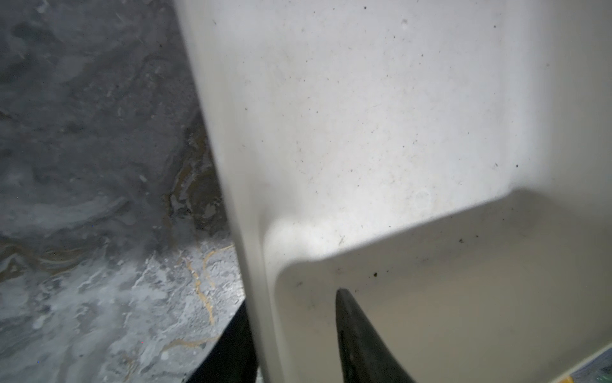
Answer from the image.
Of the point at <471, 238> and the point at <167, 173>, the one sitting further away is the point at <471, 238>.
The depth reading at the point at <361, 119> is 5.0 inches.
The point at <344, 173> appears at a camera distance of 5.1 inches.
